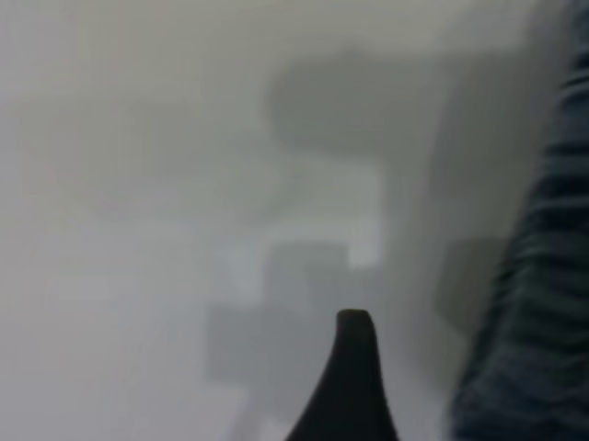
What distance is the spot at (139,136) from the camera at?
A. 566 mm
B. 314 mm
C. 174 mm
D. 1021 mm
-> C.
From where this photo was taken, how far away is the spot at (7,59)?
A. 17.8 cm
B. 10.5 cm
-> A.
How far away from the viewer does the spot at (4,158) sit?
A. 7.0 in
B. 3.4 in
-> A.
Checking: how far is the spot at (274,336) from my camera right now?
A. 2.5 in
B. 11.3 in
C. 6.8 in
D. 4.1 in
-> C.
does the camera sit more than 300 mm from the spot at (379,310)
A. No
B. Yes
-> A.
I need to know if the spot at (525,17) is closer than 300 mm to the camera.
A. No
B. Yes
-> B.
